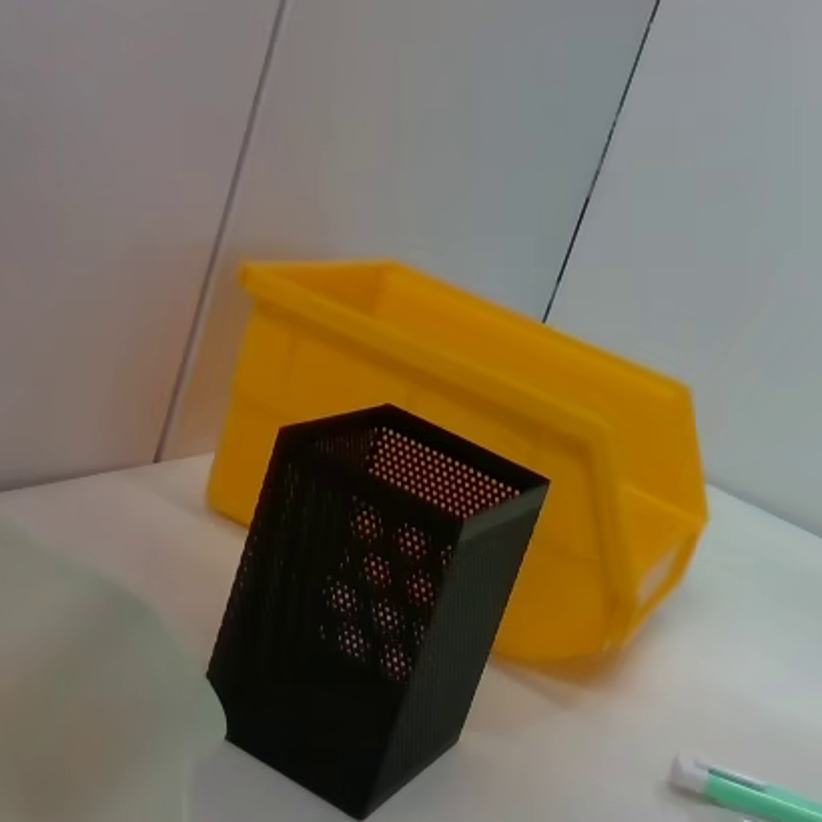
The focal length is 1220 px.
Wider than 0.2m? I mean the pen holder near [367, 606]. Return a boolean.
False
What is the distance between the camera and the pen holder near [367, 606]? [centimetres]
38.4
